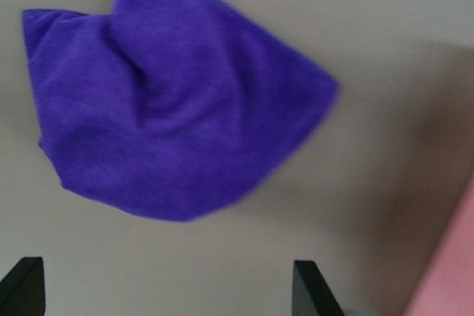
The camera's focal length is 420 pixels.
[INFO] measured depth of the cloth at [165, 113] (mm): 287
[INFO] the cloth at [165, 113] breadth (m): 0.21
